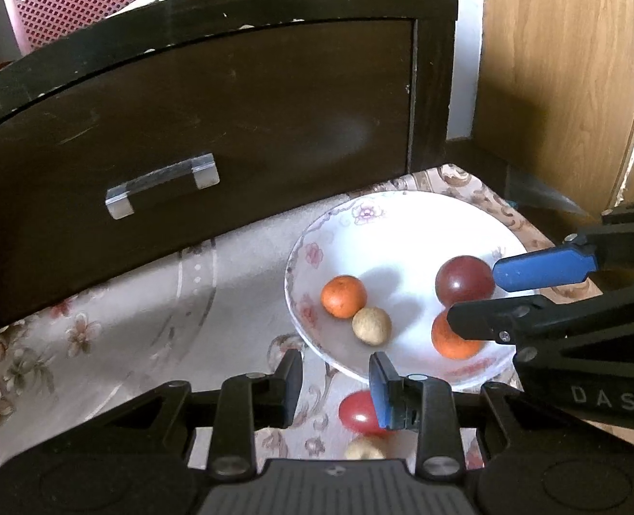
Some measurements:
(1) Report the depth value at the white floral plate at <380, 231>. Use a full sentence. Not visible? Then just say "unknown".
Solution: Seen from the camera, the white floral plate at <380, 231> lies at a depth of 0.286 m.
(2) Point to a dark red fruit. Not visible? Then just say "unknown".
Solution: <465, 279>
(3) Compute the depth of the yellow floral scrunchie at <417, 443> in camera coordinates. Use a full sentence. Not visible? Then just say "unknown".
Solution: unknown
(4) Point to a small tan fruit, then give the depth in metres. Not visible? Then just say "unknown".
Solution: <372, 325>, 0.210 m
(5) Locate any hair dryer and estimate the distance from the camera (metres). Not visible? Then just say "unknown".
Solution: unknown
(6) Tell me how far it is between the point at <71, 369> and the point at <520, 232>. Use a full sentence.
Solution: From the point at <71, 369> to the point at <520, 232> it is 0.401 m.
